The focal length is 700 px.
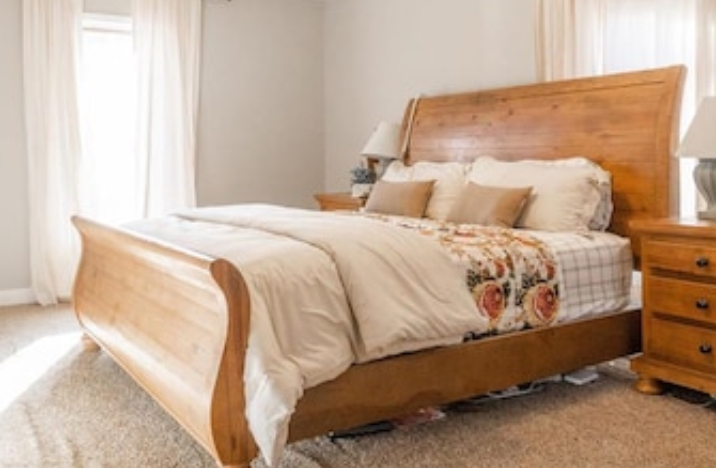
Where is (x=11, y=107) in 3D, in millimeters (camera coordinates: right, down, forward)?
(-2573, -937, 5058)

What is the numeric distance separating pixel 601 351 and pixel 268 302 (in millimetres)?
1775

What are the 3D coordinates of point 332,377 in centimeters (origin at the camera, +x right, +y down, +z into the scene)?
(-9, 47, 241)

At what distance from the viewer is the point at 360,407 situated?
8.39 feet

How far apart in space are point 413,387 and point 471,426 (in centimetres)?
37

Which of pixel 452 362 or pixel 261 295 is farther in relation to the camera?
pixel 452 362

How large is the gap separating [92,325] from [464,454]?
2027 millimetres

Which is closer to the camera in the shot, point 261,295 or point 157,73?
point 261,295

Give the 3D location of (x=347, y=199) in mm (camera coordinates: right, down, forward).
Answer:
(-83, -262, 5174)

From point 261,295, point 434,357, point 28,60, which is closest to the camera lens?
point 261,295

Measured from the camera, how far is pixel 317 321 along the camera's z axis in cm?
241

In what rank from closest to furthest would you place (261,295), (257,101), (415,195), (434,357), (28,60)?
(261,295) < (434,357) < (415,195) < (28,60) < (257,101)

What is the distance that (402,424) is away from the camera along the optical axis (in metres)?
2.90

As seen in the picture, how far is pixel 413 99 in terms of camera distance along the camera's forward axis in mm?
5310

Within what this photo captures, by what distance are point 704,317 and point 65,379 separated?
9.58 feet

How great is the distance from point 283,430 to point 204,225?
136 cm

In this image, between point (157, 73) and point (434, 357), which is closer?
point (434, 357)

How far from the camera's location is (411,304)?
2614 millimetres

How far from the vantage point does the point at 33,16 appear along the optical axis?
4975mm

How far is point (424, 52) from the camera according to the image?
5266 mm

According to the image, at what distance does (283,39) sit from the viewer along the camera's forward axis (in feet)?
20.3

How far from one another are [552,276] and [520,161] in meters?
1.20

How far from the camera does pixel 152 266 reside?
2.86m
